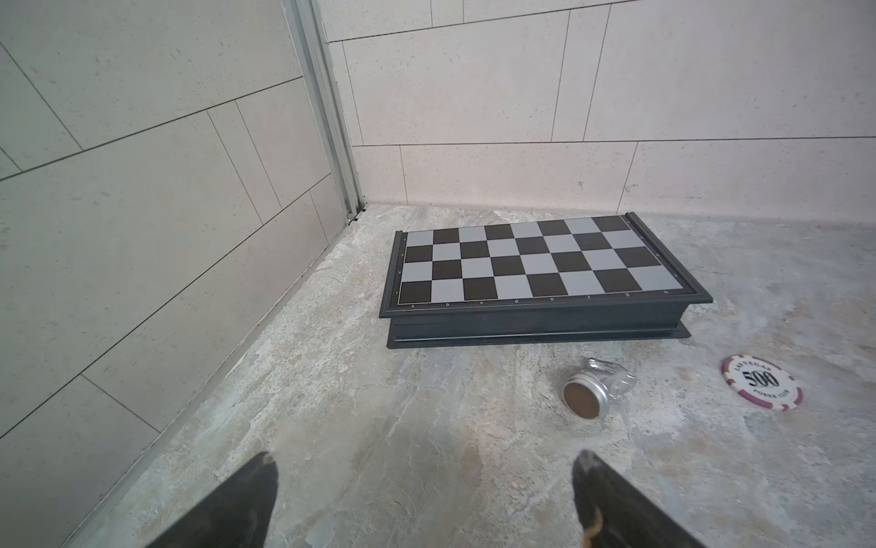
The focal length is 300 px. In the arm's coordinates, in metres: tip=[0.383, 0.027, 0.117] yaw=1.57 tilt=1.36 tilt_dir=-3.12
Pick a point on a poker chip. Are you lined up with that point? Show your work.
Poker chip: pixel (755, 377)
Where the gripper would land if it went straight down: below the picture
Offset right in the picture ≈ 0.227 m
Offset up in the picture ≈ 0.088 m
Picture right, in the arm's axes = (cos(yaw), sin(yaw)) = (cos(1.57), sin(1.57)) = (0.001, 1.000)
Picture up, in the arm's axes = (-sin(yaw), cos(yaw)) = (-1.000, 0.001)
Move = offset right × picture right + offset up × picture up = 0.227 × (0.001, 1.000) + 0.088 × (-1.000, 0.001) = (-0.088, 0.227) m
Goal = tip + move = (0.383, 0.027) + (-0.088, 0.227) = (0.295, 0.254) m
Length of the move = √((-0.088)² + 0.227²) = 0.243 m
Lined up (within 0.02 m)? 0.243 ≥ 0.02, so no
